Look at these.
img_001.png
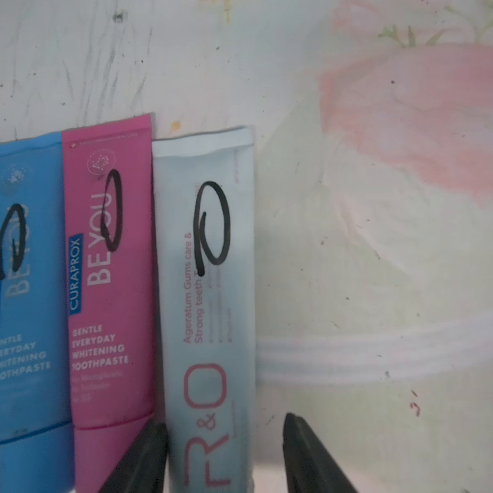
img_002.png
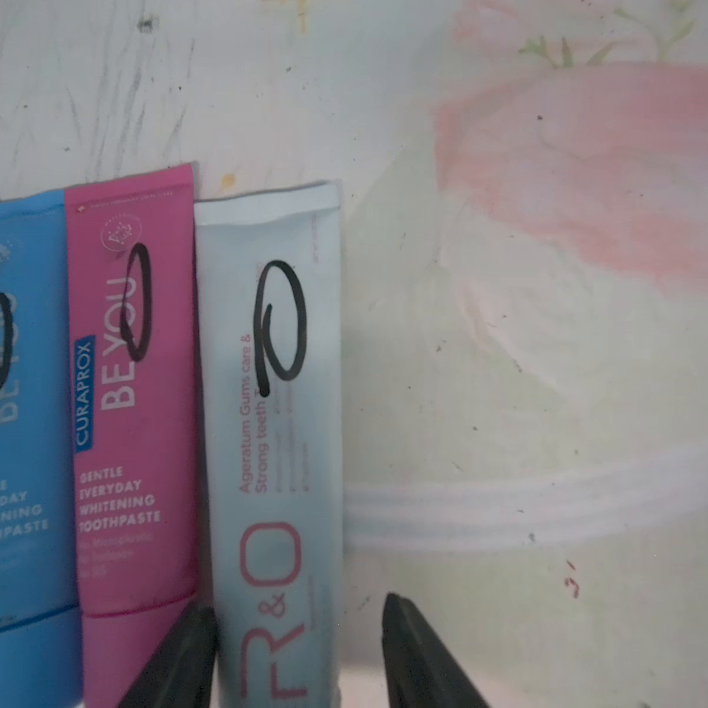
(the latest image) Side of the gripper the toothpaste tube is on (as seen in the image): left
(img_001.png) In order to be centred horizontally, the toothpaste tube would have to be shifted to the right.
